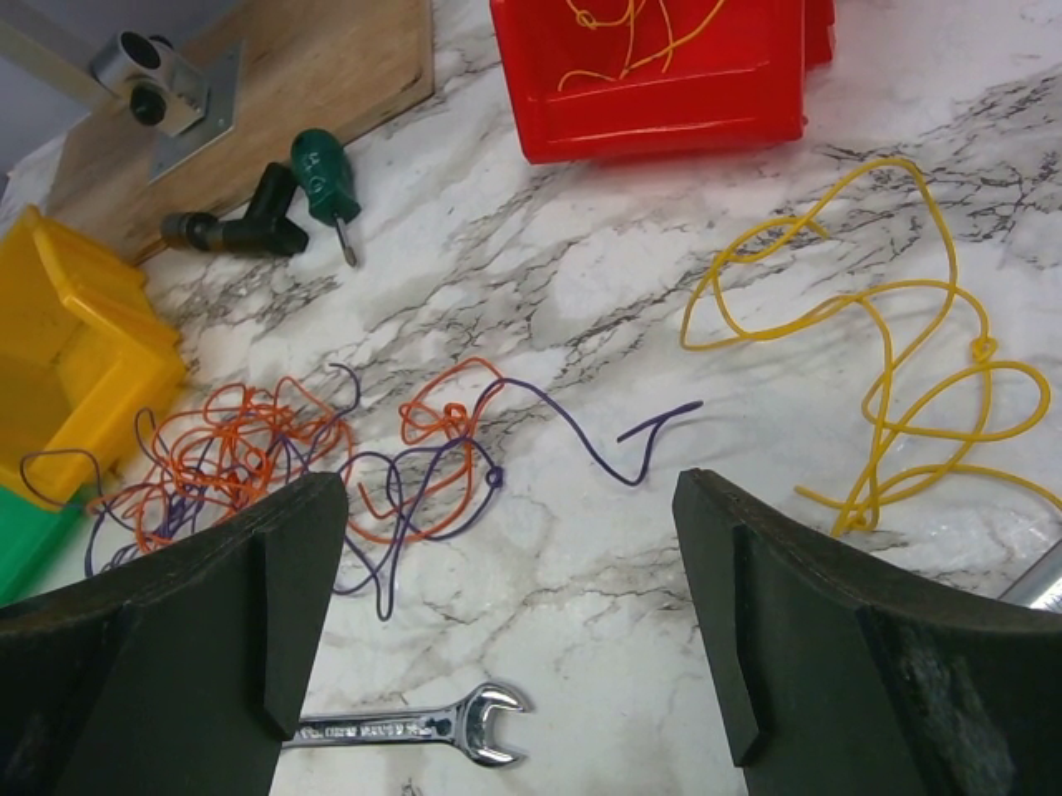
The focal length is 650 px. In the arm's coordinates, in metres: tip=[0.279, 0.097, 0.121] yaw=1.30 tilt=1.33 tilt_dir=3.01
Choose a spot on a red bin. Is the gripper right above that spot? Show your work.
Red bin: at (732, 87)
Going straight down, the gripper lands at: (664, 560)
Error right in the picture ~ 0.058 m
Error up in the picture ~ 0.157 m
Picture right, in the arm's axes = (cos(yaw), sin(yaw)) = (cos(1.30), sin(1.30)) = (0.267, 0.964)
Picture up, in the arm's axes = (-sin(yaw), cos(yaw)) = (-0.964, 0.267)
Move = error right * picture right + error up * picture up = 0.058 * (0.267, 0.964) + 0.157 * (-0.964, 0.267) = (-0.136, 0.098) m
Goal = tip + move = (0.279, 0.097) + (-0.136, 0.098) = (0.143, 0.195) m
Distance to move = sqrt((-0.136)**2 + 0.098**2) = 0.168 m
Lined up (within 0.02 m)? 0.168 >= 0.02, so no
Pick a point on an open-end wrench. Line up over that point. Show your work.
Open-end wrench: at (462, 725)
Going straight down, the gripper lands at: (664, 560)
Error right in the picture ~ -0.085 m
Error up in the picture ~ -0.055 m
Picture right, in the arm's axes = (cos(yaw), sin(yaw)) = (cos(1.30), sin(1.30)) = (0.267, 0.964)
Picture up, in the arm's axes = (-sin(yaw), cos(yaw)) = (-0.964, 0.267)
Move = error right * picture right + error up * picture up = -0.085 * (0.267, 0.964) + (-0.055) * (-0.964, 0.267) = (0.030, -0.097) m
Goal = tip + move = (0.279, 0.097) + (0.030, -0.097) = (0.309, 0.000) m
Distance to move = sqrt(0.030**2 + (-0.097)**2) = 0.102 m
Lined up before moving (within 0.02 m)? 0.102 >= 0.02, so no
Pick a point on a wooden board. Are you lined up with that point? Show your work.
Wooden board: at (334, 65)
Going straight down, the gripper lands at: (664, 560)
Error right in the picture ~ -0.187 m
Error up in the picture ~ 0.342 m
Picture right, in the arm's axes = (cos(yaw), sin(yaw)) = (cos(1.30), sin(1.30)) = (0.267, 0.964)
Picture up, in the arm's axes = (-sin(yaw), cos(yaw)) = (-0.964, 0.267)
Move = error right * picture right + error up * picture up = -0.187 * (0.267, 0.964) + 0.342 * (-0.964, 0.267) = (-0.380, -0.089) m
Goal = tip + move = (0.279, 0.097) + (-0.380, -0.089) = (-0.101, 0.008) m
Distance to move = sqrt((-0.380)**2 + (-0.089)**2) = 0.390 m
Lined up (within 0.02 m)? 0.390 >= 0.02, so no
